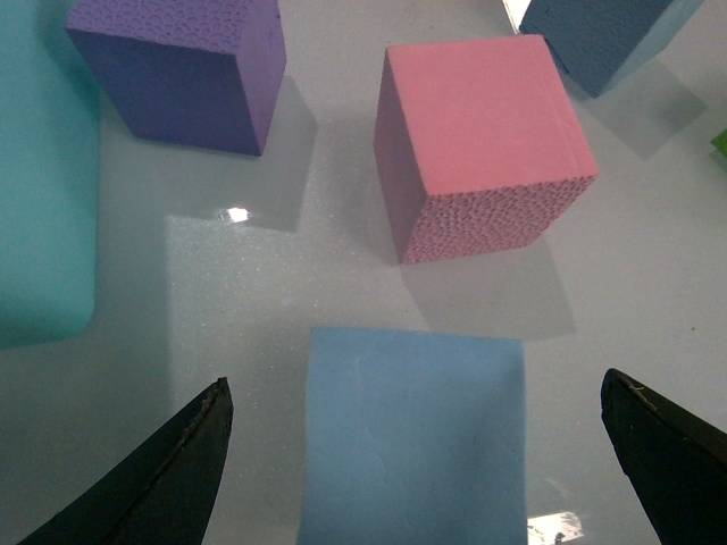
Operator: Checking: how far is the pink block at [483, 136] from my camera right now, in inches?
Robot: 5.7 in, roughly.
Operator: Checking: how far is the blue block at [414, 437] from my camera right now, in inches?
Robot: 4.3 in, roughly.
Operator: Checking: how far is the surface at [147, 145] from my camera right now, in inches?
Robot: 8.2 in, roughly.
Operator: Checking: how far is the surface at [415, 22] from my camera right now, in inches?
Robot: 9.7 in, roughly.
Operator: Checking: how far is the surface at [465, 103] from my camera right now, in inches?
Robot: 5.8 in, roughly.
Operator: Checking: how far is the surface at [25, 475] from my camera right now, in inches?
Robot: 6.2 in, roughly.
